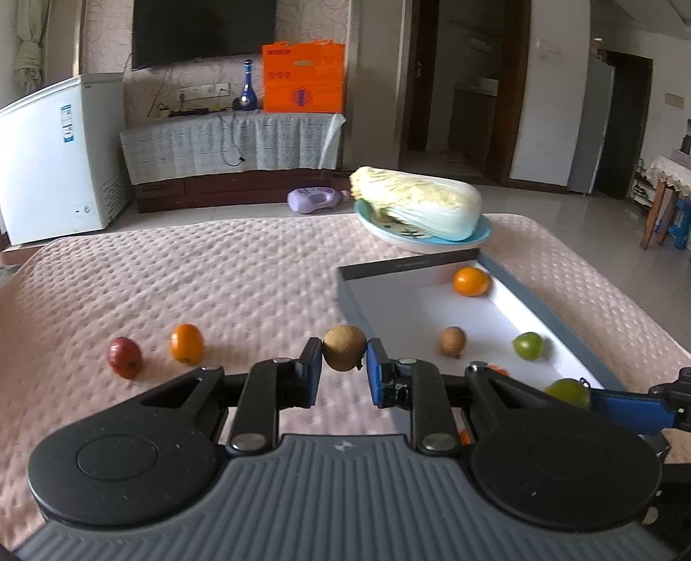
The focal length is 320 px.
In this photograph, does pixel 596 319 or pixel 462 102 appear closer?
pixel 596 319

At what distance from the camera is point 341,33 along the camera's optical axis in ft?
5.343

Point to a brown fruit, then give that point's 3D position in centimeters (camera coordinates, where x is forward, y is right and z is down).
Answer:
[344,354], at (13.7, 0.0, 3.6)

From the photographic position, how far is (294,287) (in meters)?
0.345

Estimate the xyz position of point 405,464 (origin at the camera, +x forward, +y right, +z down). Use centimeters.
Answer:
(5.4, 1.2, 3.7)

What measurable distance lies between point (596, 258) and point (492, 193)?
3.273 ft

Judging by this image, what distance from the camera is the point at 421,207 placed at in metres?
0.425

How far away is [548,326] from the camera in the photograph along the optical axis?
25.8 cm

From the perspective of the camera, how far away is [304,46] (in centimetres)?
128.5

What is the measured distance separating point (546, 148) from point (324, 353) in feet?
9.897

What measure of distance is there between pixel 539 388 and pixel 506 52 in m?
2.822

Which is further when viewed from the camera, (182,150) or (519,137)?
(519,137)

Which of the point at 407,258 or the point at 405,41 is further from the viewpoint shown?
the point at 405,41

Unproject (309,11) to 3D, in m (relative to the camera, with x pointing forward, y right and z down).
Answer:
(1.507, -0.217, -1.607)

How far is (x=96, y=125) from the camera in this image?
118.7cm

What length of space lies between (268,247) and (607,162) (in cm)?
413.3

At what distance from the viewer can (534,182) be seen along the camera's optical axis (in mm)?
2479

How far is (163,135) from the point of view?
1403 millimetres
